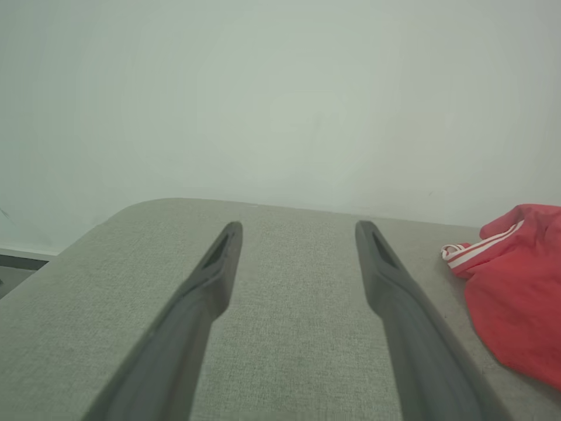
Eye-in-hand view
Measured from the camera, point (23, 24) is 56.7 cm away.
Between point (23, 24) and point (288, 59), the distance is 53.9 cm.
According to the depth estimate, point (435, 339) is 6.1 cm from the camera.
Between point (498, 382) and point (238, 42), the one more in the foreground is point (498, 382).
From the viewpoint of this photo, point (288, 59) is 54.8 cm away.
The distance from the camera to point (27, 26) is 56.8 cm.
